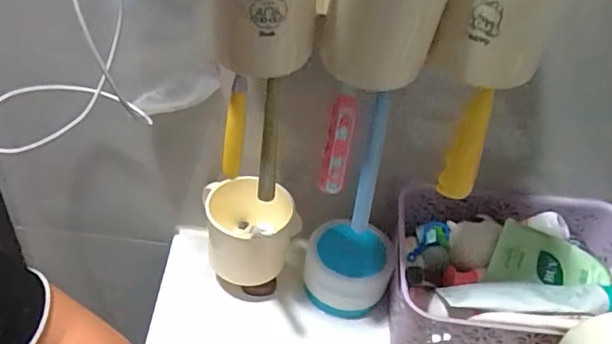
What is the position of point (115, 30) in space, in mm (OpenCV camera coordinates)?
(-152, -111, 431)

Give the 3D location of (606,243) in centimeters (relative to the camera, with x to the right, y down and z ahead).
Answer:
(30.6, 7.6, 58.6)

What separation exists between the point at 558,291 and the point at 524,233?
60 millimetres

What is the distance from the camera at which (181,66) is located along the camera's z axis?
1.577ft

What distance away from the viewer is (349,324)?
57.0 cm

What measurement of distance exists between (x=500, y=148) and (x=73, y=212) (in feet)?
1.704

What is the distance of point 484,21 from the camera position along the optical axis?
31.6cm

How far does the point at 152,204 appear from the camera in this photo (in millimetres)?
615

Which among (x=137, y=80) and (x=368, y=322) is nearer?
(x=137, y=80)

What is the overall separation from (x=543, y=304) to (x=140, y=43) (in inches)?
16.33

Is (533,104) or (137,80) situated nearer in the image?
(137,80)

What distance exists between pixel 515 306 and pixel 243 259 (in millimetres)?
261

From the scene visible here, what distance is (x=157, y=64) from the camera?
1.555 ft

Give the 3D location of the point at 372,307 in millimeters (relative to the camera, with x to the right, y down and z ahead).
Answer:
(68, 143, 565)

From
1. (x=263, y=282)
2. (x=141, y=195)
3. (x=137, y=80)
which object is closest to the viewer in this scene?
(x=137, y=80)

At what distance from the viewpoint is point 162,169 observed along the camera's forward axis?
1.904 ft

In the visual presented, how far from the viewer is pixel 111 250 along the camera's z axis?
0.650 meters

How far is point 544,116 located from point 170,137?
1.339 ft

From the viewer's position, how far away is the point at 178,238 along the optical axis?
61.9 cm

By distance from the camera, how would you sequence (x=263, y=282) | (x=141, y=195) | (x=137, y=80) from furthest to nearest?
(x=141, y=195), (x=263, y=282), (x=137, y=80)

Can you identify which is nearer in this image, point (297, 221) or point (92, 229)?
point (297, 221)

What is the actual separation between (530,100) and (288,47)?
287 mm

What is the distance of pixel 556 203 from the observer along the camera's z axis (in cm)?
58.7
